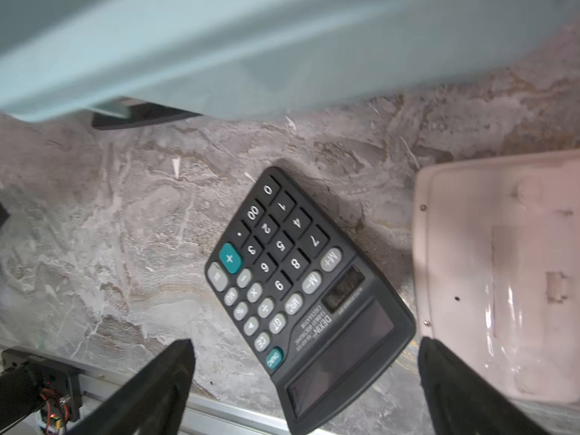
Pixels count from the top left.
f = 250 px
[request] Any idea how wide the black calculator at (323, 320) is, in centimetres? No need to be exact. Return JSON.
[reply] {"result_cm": 15}
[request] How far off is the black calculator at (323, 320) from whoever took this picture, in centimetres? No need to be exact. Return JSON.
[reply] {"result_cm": 17}
